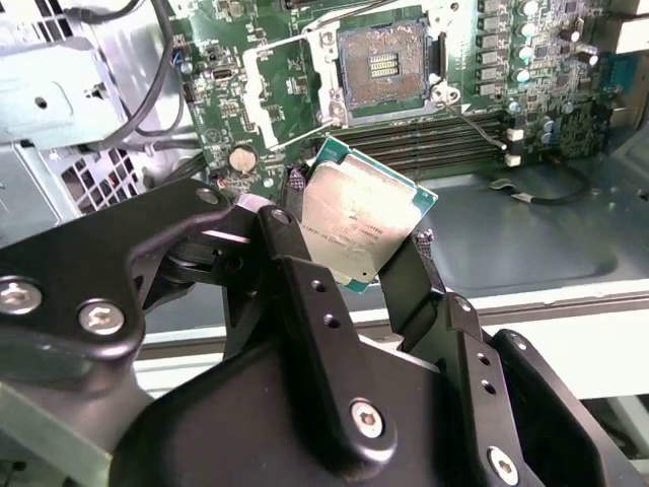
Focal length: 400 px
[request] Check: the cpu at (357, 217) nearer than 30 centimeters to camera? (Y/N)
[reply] Y
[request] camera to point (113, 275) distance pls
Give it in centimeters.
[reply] approximately 7.1 centimeters
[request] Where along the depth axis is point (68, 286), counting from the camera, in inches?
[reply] approximately 2.5 inches
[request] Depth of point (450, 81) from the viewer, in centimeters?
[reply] approximately 27.8 centimeters
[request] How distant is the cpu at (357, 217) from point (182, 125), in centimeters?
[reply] approximately 22.4 centimeters
